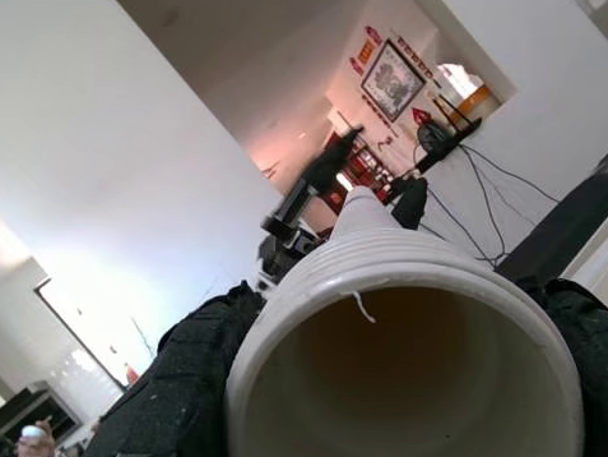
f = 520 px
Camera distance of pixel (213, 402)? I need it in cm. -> Approximately 6.6 cm.
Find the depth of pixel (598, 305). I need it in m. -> It's 0.074 m away.
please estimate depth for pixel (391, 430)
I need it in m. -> That's 0.099 m.
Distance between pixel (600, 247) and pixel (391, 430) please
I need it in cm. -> About 40.0 cm apart.
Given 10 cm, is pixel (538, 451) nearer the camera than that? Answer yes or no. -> Yes.
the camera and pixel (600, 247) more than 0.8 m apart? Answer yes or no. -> No.
